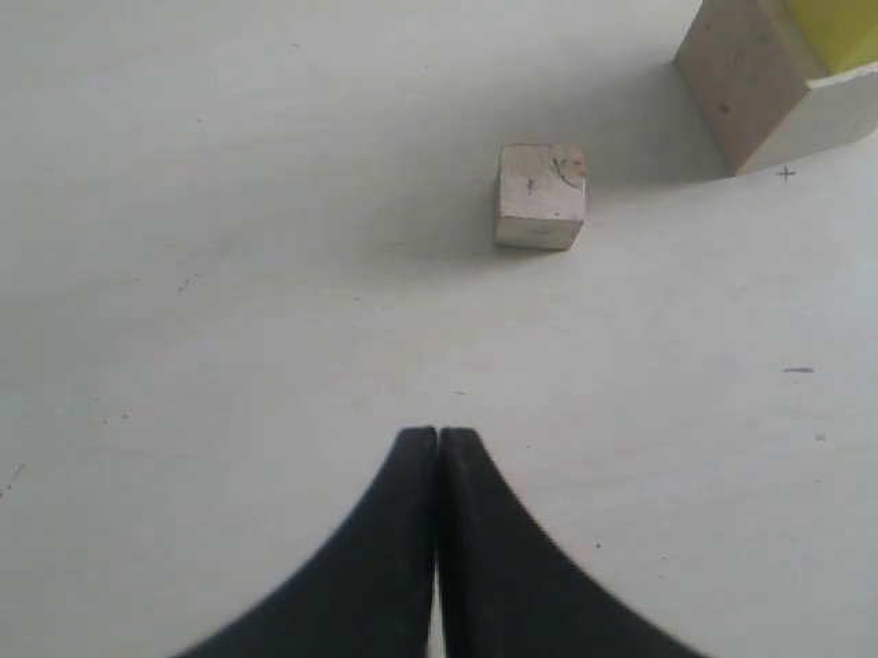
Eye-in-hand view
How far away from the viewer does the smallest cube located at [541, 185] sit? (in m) That's 0.318 meters.
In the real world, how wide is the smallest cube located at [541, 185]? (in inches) Around 1.6 inches, I'd say.
